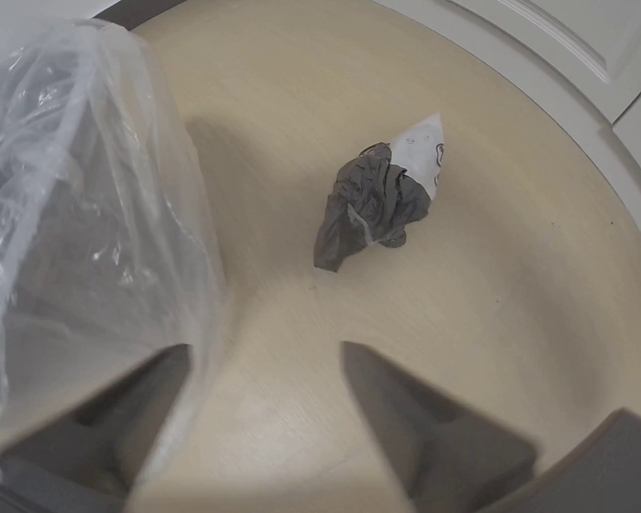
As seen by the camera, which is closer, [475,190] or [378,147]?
[378,147]

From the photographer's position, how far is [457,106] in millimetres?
364

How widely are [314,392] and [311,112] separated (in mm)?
359

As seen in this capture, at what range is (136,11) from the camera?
14.90 inches

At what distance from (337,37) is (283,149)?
306 mm

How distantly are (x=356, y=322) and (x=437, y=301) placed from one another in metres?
0.094

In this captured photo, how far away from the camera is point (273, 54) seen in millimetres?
378

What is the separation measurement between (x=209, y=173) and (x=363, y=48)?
37.3 cm

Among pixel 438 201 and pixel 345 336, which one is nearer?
pixel 345 336

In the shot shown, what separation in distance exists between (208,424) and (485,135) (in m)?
0.529

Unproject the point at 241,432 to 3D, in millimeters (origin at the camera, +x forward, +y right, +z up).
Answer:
(235, -72, -185)

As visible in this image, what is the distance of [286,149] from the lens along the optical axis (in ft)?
1.059

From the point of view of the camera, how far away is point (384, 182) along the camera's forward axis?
0.184 metres

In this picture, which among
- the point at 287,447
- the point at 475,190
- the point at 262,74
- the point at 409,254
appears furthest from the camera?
the point at 262,74

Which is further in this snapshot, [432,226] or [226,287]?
[432,226]

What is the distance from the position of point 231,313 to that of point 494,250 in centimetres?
32.2

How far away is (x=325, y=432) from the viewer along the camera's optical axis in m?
0.243

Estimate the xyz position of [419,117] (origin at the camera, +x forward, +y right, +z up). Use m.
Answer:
(0.351, 0.158, 0.201)

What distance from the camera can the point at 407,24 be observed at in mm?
428

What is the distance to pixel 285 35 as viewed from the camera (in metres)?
0.398

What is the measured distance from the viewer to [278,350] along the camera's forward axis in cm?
26.1

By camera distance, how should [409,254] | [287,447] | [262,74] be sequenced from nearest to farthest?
[287,447] → [409,254] → [262,74]

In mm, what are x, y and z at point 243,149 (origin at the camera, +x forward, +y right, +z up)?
(320, -103, 146)
